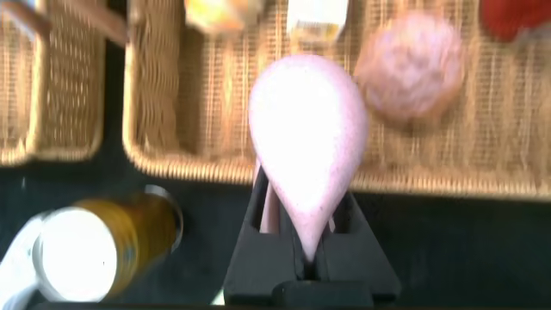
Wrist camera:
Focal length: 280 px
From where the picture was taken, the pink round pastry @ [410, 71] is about 17.5 cm away.
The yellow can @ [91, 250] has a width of 6.4 cm.
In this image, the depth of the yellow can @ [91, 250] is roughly 17.8 cm.
